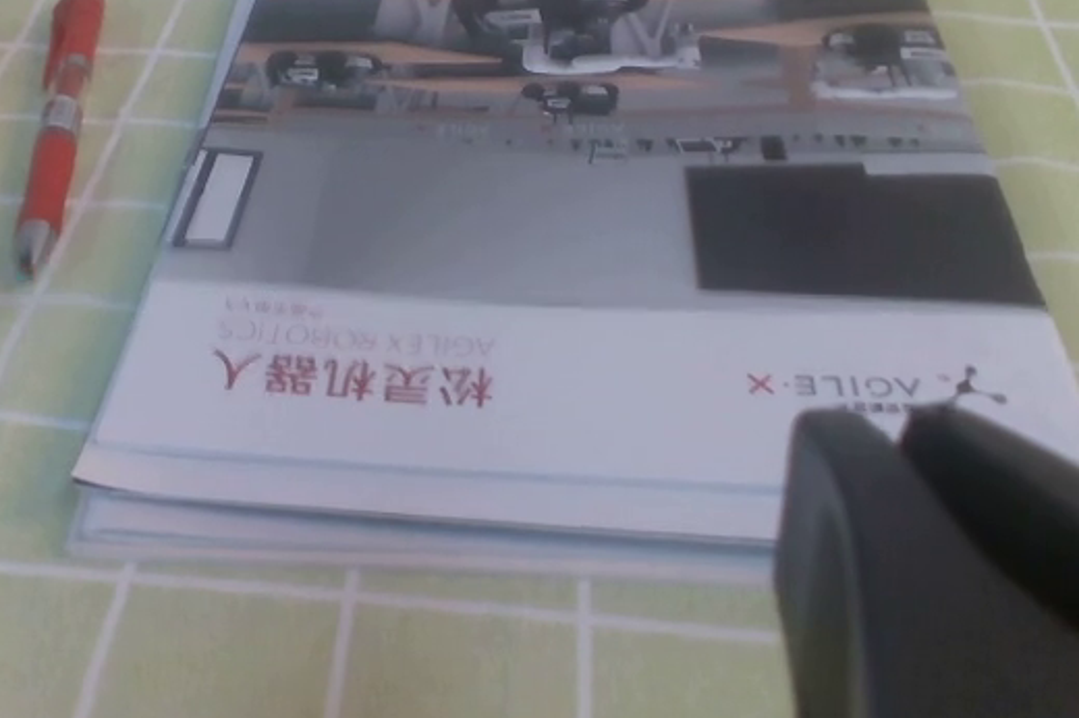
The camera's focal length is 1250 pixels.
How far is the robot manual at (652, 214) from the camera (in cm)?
32.0
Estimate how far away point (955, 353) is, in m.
0.288
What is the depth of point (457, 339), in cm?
29.7
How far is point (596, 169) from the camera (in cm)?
34.1
